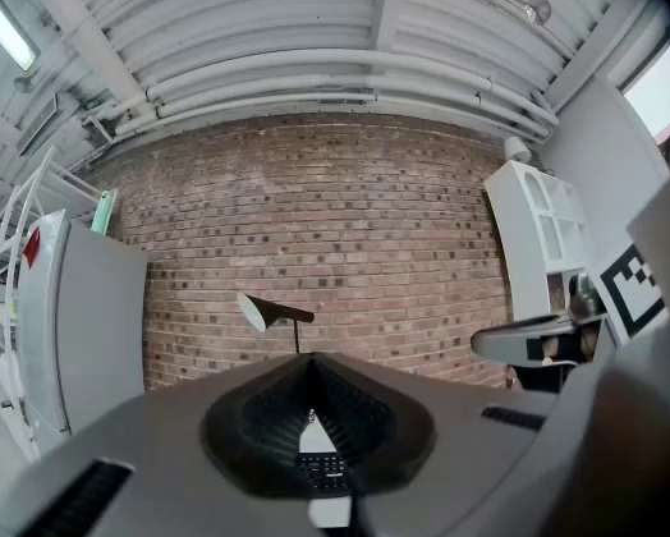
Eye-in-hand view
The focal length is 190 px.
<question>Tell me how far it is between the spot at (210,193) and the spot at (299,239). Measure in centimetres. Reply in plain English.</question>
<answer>Roughly 62.8 cm.</answer>
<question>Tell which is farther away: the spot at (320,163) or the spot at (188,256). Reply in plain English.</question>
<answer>The spot at (320,163) is the more distant one.</answer>
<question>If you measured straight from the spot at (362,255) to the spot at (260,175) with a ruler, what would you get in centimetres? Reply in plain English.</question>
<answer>Estimated: 74.2 cm.</answer>
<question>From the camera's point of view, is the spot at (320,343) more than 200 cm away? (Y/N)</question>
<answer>N</answer>
